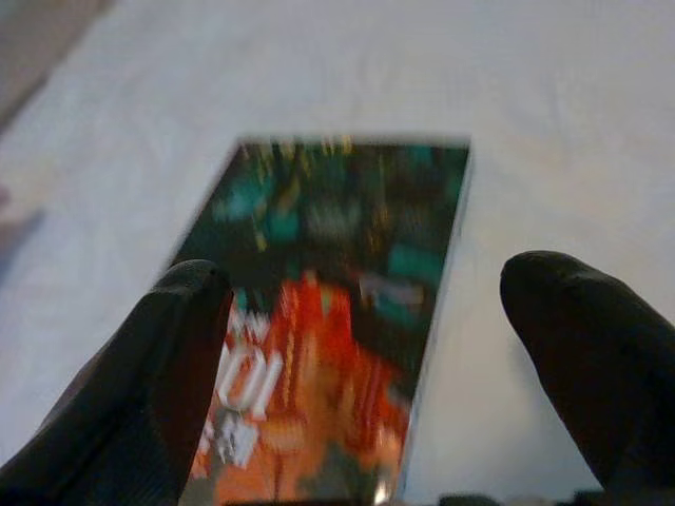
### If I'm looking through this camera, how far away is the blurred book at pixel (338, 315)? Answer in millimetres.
around 180 millimetres

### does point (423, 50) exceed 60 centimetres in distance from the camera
no

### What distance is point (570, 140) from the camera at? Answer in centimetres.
around 20.2 centimetres

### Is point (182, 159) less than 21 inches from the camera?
yes

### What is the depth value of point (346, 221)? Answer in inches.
around 8.2 inches

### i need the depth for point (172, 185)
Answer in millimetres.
around 291 millimetres

